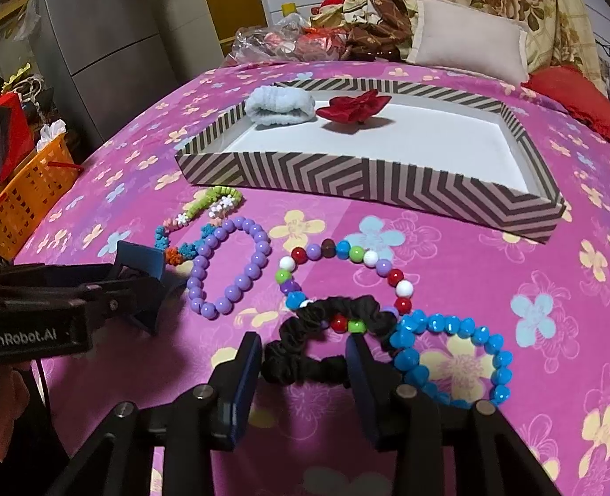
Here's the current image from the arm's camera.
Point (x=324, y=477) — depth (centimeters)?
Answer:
Roughly 8.5 centimeters.
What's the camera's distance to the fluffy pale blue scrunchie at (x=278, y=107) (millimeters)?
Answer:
It's about 293 millimeters away.
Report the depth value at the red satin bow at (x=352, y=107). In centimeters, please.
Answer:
Around 27.2 centimeters.
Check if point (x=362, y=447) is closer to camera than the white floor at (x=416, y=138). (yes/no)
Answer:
yes
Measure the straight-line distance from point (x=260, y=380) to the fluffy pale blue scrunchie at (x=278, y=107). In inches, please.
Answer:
About 11.5 inches, straight-line.
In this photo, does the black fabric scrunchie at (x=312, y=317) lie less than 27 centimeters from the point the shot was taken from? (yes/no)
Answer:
yes
